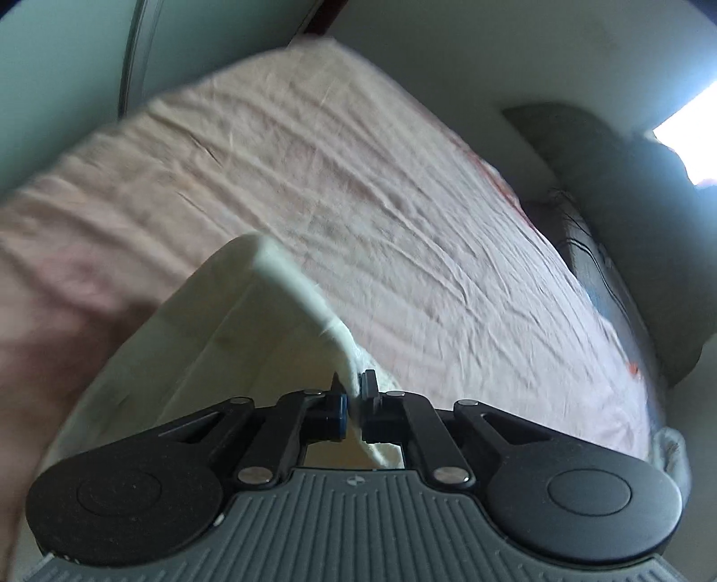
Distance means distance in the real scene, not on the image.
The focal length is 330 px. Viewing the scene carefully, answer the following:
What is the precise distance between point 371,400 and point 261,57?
1.215ft

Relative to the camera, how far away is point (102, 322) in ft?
0.456

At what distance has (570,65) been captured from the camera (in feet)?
2.551

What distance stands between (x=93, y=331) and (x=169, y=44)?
28.16 inches

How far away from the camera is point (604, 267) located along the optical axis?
40.63 inches

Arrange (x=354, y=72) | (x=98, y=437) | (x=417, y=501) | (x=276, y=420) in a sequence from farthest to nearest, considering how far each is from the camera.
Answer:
(x=354, y=72)
(x=98, y=437)
(x=276, y=420)
(x=417, y=501)

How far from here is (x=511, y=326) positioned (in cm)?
36.1

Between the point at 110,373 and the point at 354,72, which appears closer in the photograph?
the point at 110,373

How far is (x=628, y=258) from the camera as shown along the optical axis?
115.1 cm

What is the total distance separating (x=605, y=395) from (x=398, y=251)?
534 millimetres

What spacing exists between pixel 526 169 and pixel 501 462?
4.514 feet

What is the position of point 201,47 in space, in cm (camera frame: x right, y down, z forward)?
(-38.3, -62.9, 58.7)

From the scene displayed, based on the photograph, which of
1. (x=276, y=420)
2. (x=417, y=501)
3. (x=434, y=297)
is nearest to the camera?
(x=417, y=501)

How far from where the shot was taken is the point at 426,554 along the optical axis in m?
0.041

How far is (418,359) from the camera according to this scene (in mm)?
258

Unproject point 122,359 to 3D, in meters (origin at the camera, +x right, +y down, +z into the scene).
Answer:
(-0.118, 0.030, 0.137)

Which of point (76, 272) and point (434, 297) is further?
point (434, 297)

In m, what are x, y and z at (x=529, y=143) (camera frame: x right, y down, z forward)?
(0.669, -0.605, 1.062)

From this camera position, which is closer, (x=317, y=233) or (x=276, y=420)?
(x=276, y=420)

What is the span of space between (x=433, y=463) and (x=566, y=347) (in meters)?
0.486

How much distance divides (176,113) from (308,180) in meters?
0.124

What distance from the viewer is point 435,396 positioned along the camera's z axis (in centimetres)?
25.4

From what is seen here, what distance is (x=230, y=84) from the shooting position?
24.5 centimetres
